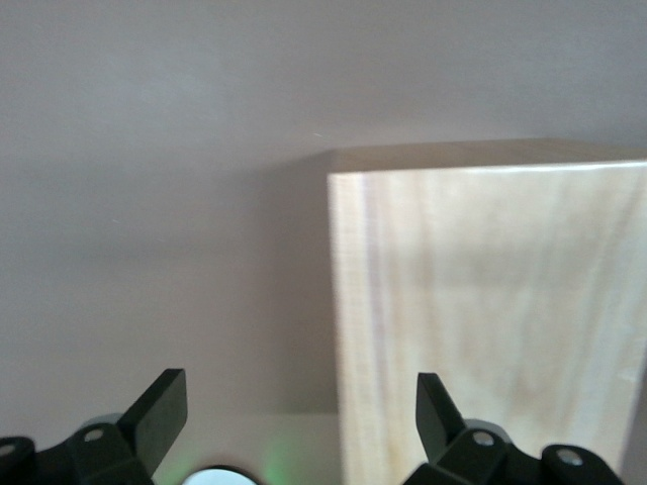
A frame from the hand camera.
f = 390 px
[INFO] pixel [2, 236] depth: 552 mm.
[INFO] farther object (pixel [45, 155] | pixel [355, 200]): Pixel [45, 155].
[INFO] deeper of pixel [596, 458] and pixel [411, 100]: Pixel [411, 100].
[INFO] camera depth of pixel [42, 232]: 547 mm.
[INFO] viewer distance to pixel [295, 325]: 573 mm.
